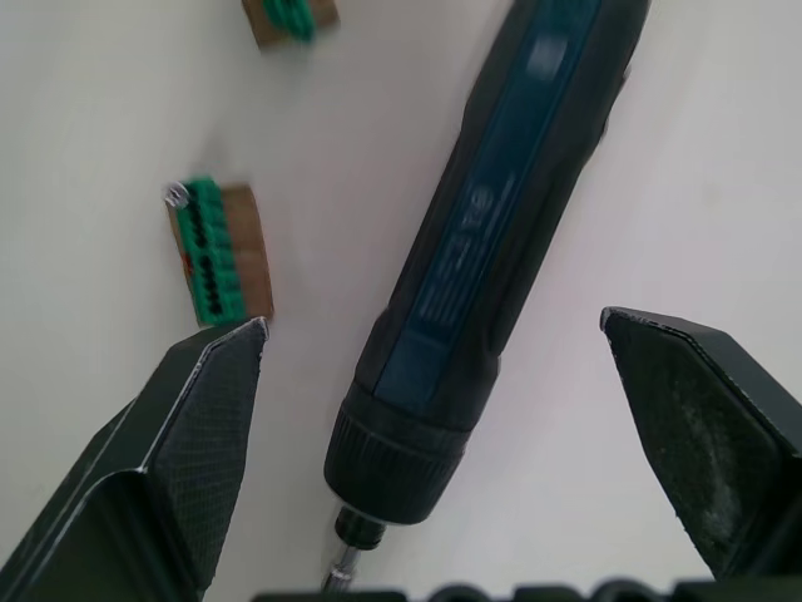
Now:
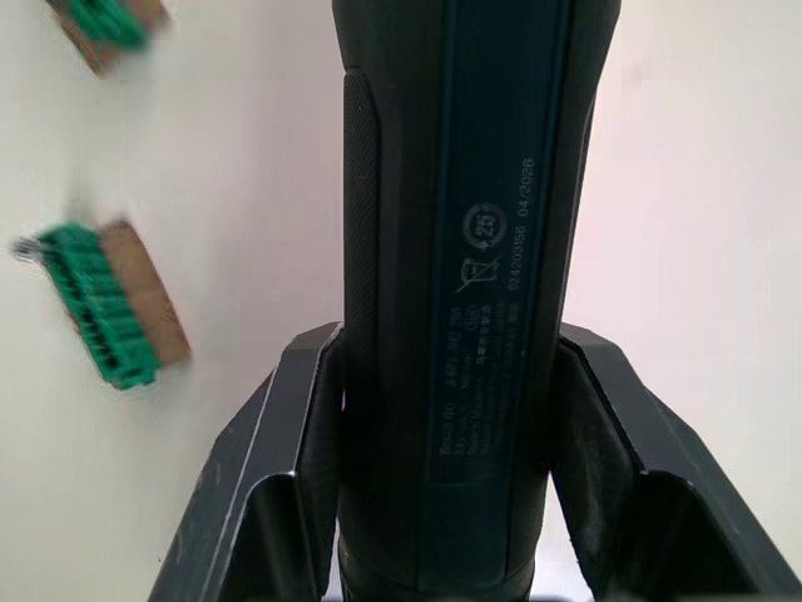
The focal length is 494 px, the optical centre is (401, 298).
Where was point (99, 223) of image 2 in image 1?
[224, 183]
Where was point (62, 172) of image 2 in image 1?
[201, 124]
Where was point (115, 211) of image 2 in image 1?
[242, 176]
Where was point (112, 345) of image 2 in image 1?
[220, 294]
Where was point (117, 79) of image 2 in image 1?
[276, 60]
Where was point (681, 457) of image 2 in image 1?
on the gripper
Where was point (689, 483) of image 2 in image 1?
on the gripper
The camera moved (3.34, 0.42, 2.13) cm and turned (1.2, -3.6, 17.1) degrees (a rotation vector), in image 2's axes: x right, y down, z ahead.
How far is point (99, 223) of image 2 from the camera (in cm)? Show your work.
Match in image 1: (224, 183)
Lens distortion: small
With the camera's turn undone = (224, 183) rotated by (-1.2, 3.6, -17.1) degrees = (235, 247)
Disparity in x = 235 - 99 = 136 px
Pixels from centre = 235 - 401 = -166 px
Depth = (focal length * move right - pixels from centre * move ahead) / disparity = (494 * 3.34 - (-166) * 2.13) / 136 = (1649.96 - (-353.58)) / 136 = 2003.54 / 136 = 14.7 cm
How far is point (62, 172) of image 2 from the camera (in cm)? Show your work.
Match in image 1: (201, 124)
Lens distortion: small
With the camera's turn undone = (201, 124) rotated by (-1.2, 3.6, -17.1) degrees = (198, 199)
Disparity in x = 198 - 62 = 136 px
Pixels from centre = 198 - 401 = -203 px
Depth = (focal length * move right - pixels from centre * move ahead) / disparity = (494 * 3.34 - (-203) * 2.13) / 136 = (1649.96 - (-432.39)) / 136 = 2082.35 / 136 = 15.3 cm
